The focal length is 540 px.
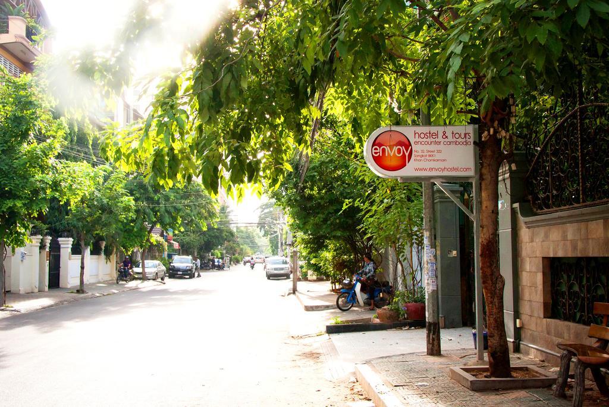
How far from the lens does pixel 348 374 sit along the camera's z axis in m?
8.19

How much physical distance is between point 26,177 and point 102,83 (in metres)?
11.7

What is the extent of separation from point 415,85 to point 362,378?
12.9 feet

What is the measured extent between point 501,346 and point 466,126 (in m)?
2.86

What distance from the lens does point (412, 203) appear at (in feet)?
40.9

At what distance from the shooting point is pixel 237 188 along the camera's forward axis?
6727 millimetres

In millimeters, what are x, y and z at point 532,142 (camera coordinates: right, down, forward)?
(3614, -971, 8555)

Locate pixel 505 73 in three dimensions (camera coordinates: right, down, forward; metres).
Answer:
(1.69, -1.09, 4.54)

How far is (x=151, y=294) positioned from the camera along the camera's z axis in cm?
2662

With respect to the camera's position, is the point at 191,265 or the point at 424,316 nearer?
the point at 424,316

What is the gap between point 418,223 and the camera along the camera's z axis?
12273mm

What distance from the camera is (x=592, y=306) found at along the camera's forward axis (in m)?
6.94

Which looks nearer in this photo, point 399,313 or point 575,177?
point 575,177

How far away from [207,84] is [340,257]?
56.6ft

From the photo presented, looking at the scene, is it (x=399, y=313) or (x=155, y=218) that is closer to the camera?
(x=399, y=313)

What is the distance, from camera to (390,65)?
26.7ft

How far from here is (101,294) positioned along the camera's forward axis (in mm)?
26516

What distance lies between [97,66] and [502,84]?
175 inches

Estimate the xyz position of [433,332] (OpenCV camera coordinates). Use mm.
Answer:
(2092, 2097, 8773)

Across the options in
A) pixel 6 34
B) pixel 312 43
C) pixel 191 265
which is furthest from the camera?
pixel 191 265

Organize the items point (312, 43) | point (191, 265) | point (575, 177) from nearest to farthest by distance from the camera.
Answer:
point (312, 43) → point (575, 177) → point (191, 265)

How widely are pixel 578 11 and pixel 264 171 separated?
4368mm

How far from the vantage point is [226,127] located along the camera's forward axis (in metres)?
6.76
